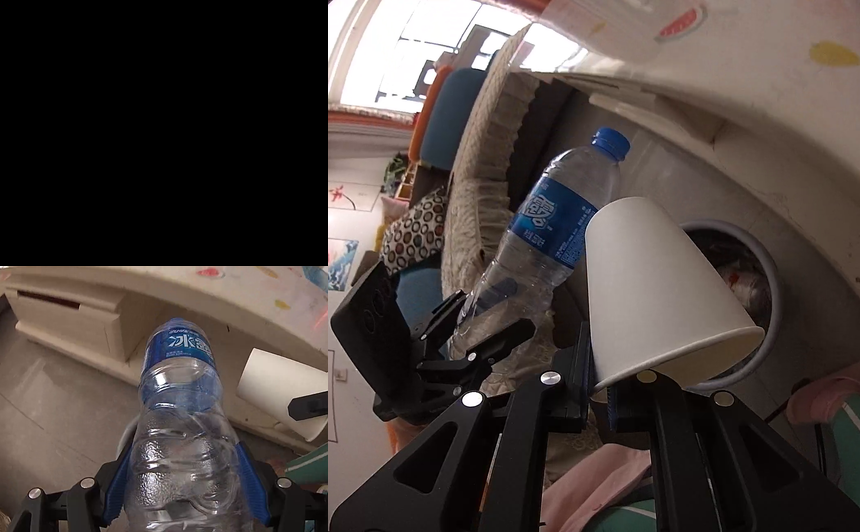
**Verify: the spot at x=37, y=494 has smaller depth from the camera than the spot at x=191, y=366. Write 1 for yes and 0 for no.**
1

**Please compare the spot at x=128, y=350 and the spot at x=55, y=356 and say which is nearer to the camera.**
spot at x=128, y=350

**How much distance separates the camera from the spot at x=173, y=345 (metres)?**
0.143

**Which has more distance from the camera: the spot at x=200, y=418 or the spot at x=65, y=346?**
spot at x=65, y=346

